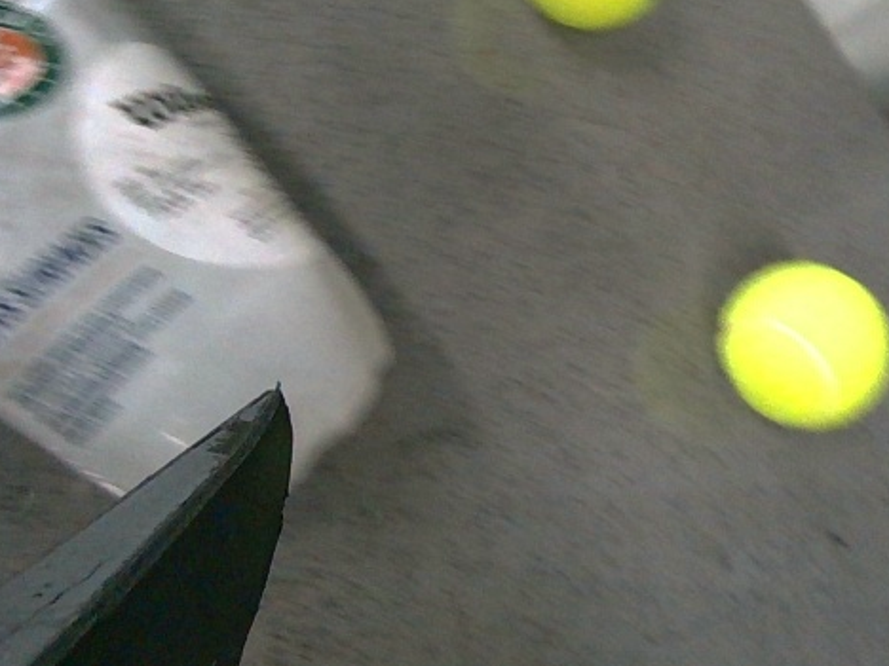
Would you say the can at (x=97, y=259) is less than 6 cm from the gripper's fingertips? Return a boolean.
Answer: false
